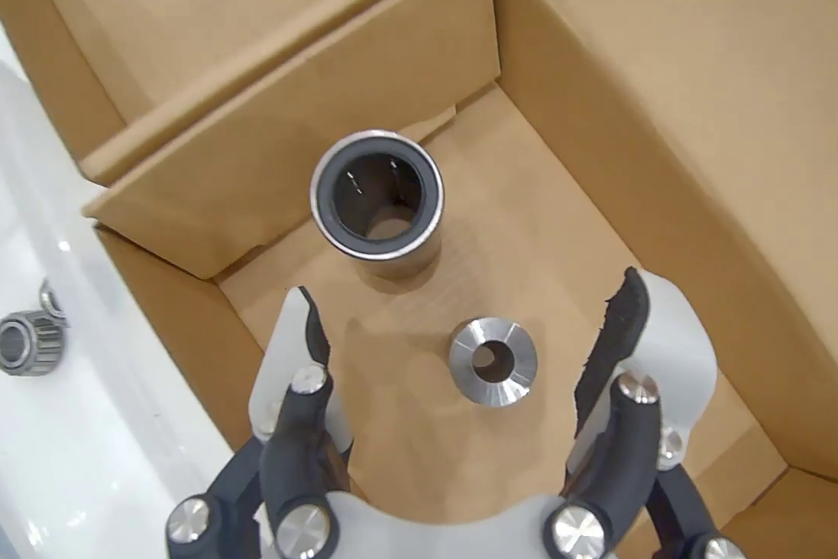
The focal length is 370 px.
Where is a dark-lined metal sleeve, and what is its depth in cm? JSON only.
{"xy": [378, 198], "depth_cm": 18.1}
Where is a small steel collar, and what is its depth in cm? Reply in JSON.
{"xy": [492, 364], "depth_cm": 16.3}
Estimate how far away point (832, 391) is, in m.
0.147
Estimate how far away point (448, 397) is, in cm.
20.3
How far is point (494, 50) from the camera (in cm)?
19.2
